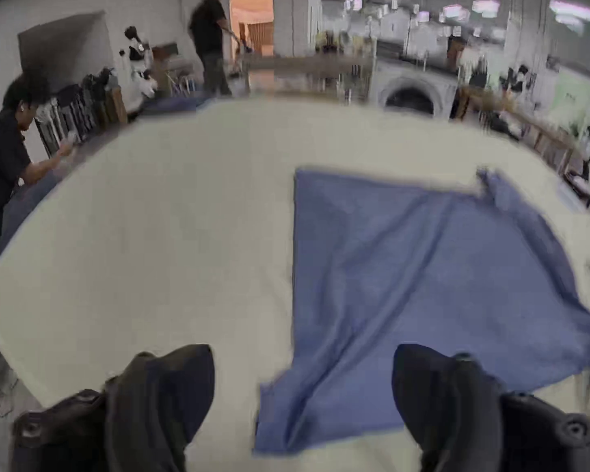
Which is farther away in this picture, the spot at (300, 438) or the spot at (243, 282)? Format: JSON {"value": "spot at (243, 282)"}
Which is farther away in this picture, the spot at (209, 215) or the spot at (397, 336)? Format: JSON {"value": "spot at (209, 215)"}
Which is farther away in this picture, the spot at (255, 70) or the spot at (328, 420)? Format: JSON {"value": "spot at (255, 70)"}
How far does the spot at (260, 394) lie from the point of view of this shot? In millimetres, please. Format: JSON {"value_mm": 186}
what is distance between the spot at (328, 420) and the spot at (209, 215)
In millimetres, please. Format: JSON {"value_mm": 318}
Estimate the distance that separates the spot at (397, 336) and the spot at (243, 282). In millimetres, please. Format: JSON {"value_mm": 191}
